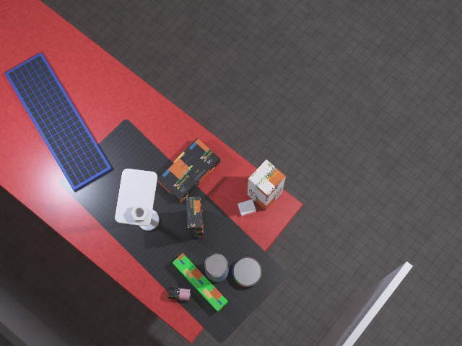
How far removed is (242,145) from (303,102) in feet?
1.027

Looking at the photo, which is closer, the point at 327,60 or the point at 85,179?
the point at 85,179

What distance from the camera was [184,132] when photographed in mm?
2557

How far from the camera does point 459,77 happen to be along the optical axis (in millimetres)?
3537

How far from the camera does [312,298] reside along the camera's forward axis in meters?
3.320

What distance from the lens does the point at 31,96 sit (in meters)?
2.568

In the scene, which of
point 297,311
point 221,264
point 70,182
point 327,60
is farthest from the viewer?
point 327,60

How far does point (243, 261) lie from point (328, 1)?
1.596 metres

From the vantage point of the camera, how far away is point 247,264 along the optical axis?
242.2cm

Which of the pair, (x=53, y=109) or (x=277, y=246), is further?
(x=277, y=246)

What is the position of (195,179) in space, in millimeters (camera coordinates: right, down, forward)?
(-102, 18, 2474)

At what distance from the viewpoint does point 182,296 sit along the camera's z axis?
2406 millimetres

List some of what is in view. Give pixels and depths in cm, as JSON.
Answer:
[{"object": "nut", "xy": [137, 208], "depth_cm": 215.8}]

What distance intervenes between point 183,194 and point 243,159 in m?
0.216

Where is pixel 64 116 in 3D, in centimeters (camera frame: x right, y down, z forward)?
(-50.0, -17.0, 255.2)

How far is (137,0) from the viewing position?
3630mm

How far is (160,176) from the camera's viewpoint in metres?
2.476

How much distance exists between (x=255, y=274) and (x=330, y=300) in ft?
3.215
